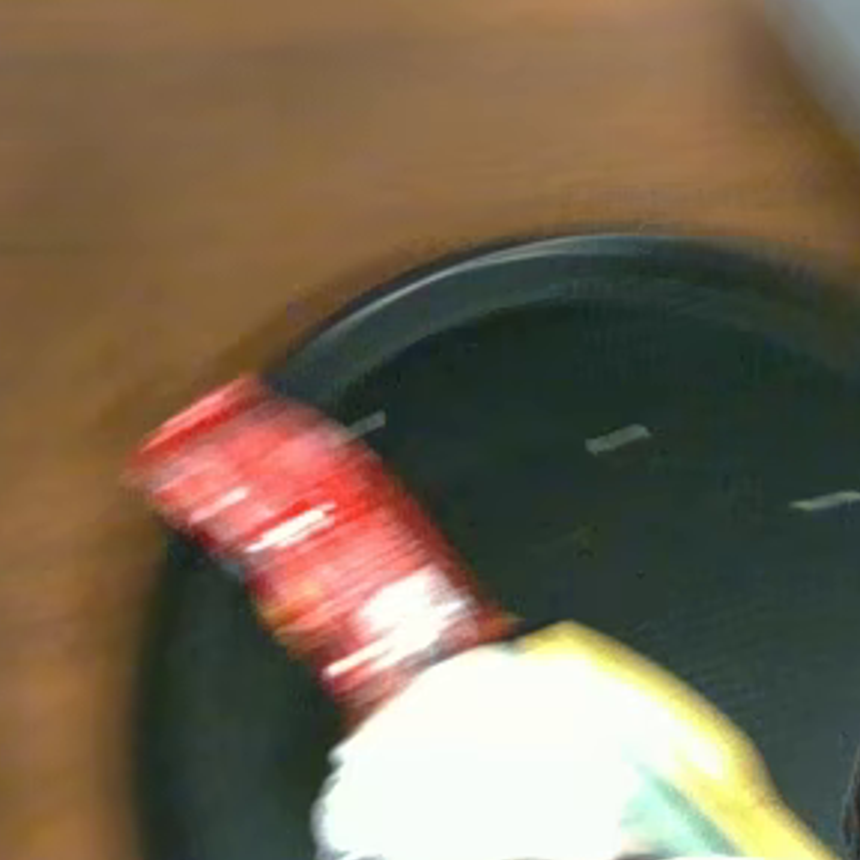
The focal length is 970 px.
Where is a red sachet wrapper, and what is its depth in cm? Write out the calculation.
Location: (252, 470)
Endpoints: (193, 405), (431, 661)
Apparent size = √((431 - 193)² + (661 - 405)²) = 350 px
Actual size ≈ 11.3 cm
Depth = focal length · actual size / apparent size = 970 · 11.3 / 350 = 31.3 cm
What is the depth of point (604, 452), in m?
0.358
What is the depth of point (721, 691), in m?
0.321
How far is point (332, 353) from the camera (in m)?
0.353
